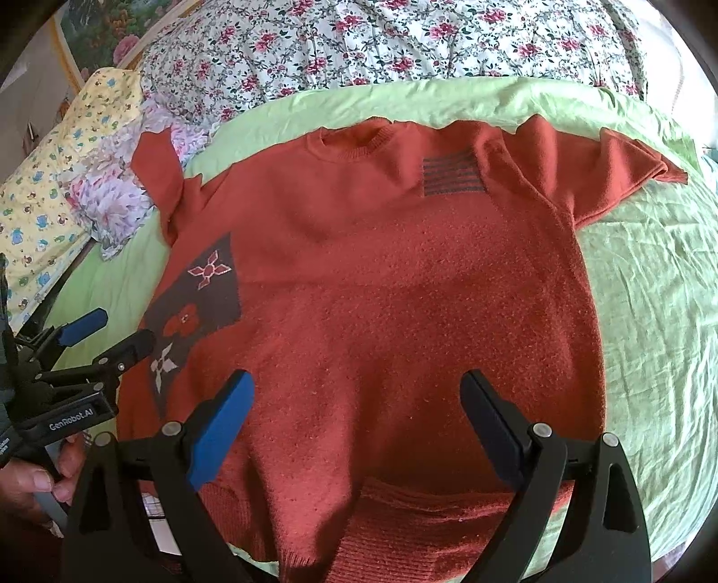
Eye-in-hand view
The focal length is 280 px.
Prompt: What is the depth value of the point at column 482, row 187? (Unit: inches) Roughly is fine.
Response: Around 10 inches.

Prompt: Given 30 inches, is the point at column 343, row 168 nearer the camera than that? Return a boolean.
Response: True

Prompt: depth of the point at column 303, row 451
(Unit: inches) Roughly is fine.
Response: Around 6 inches.

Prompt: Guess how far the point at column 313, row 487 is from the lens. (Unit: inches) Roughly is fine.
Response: Around 6 inches.

